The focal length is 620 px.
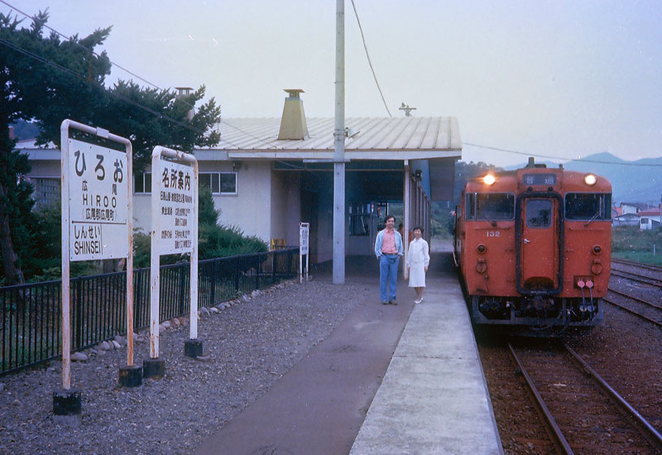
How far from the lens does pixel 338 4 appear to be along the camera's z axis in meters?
17.0

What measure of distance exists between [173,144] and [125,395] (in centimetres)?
999

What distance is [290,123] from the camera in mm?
22844

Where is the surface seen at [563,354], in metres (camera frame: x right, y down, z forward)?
(3.94, 2.15, 10.52)

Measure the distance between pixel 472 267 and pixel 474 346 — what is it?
1706 mm

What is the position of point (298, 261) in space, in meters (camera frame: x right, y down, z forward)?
(-0.99, 1.04, 18.84)

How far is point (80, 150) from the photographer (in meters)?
5.67

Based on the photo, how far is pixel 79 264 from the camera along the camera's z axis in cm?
1191

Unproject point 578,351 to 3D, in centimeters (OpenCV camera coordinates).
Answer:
(427, 213, 1071)

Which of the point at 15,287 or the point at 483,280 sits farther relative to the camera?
the point at 483,280

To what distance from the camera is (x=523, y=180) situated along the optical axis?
34.8 feet

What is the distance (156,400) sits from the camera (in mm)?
6230

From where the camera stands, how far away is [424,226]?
34.7 metres

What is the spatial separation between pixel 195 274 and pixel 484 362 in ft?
15.6

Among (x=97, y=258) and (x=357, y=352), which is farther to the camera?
(x=357, y=352)

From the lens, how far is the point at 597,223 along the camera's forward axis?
10172 mm

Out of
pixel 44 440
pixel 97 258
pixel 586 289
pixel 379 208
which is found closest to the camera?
pixel 44 440

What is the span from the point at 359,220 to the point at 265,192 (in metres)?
12.9

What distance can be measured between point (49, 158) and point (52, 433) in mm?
17371

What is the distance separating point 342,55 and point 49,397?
42.8ft

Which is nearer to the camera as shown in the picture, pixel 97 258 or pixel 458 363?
pixel 97 258

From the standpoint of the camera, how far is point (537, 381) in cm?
858

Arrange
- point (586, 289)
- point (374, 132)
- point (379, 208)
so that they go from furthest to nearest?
point (379, 208) → point (374, 132) → point (586, 289)
